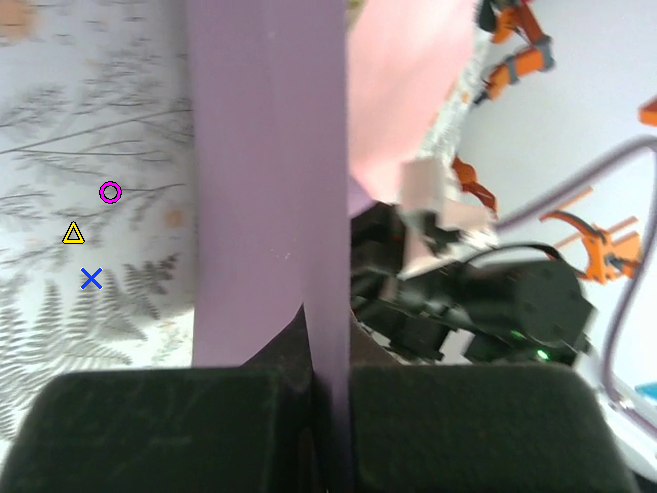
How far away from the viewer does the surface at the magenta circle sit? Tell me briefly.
221 mm.
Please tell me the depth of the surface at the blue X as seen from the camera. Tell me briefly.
Approximately 235 mm.
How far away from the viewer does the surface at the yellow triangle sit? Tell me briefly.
Roughly 213 mm.
